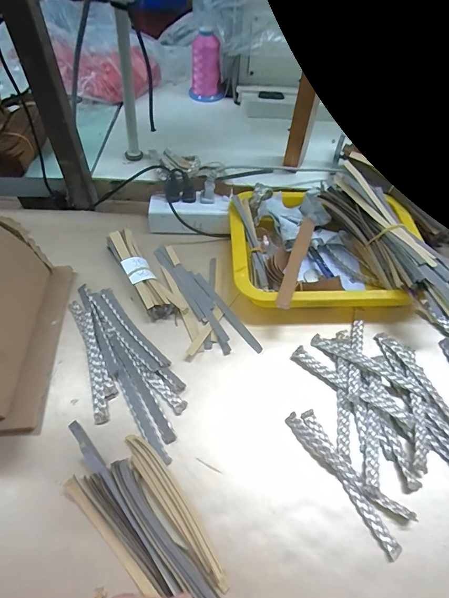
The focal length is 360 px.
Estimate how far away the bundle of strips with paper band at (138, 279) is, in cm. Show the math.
Endpoints: (113, 231), (167, 317)
Physical size: about 13.0 cm
Size in the image = sqrt((167 - 113)^2 + (317 - 231)^2) = 102 px
Depth = focal length * physical size / size in the image = 360 * 13.0 / 102 = 45.9 cm
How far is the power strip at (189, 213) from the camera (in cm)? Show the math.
Endpoints: (148, 214), (228, 212)
Physical size: about 11.6 cm
Size in the image = sqrt((228 - 148)^2 + (214 - 212)^2) = 80 px
Depth = focal length * physical size / size in the image = 360 * 11.6 / 80 = 52.2 cm
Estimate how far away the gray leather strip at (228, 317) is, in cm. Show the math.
Endpoints: (195, 274), (260, 353)
Physical size: about 12.7 cm
Size in the image = sqrt((260 - 195)^2 + (353 - 274)^2) = 102 px
Depth = focal length * physical size / size in the image = 360 * 12.7 / 102 = 44.8 cm
